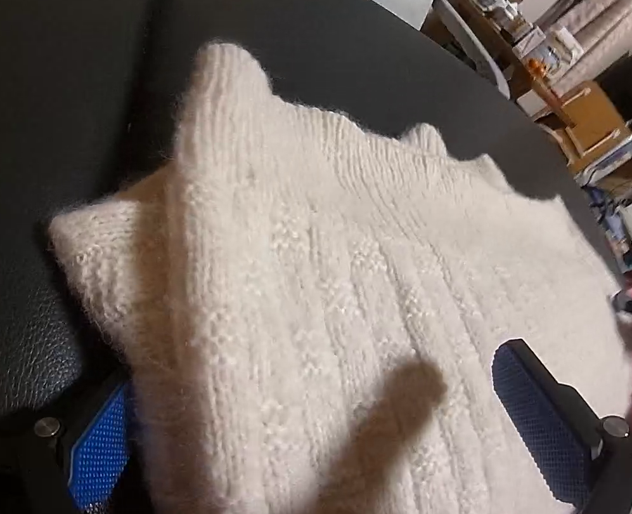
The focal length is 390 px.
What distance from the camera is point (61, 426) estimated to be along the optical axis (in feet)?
0.218

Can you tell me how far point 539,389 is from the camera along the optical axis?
0.271 feet

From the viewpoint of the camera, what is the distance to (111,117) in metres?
0.146

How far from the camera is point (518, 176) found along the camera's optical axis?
0.442 metres

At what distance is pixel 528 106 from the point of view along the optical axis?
1.741 meters

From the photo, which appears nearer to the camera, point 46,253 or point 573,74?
point 46,253

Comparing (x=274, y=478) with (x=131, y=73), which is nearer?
(x=274, y=478)

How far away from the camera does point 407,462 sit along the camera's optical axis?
107 mm

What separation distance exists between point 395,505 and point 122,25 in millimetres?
251

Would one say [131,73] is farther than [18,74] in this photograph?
Yes

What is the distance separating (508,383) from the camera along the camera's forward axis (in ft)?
0.328

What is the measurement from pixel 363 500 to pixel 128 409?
70mm

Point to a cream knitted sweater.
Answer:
(336, 290)

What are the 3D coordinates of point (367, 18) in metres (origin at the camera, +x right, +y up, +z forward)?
(0.056, 0.267, 0.377)

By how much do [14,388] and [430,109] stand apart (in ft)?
1.265

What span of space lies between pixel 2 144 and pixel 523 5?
1877 millimetres

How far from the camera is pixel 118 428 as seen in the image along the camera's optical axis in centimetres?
8.4

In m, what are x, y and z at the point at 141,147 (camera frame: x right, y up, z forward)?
(-0.075, 0.046, 0.150)
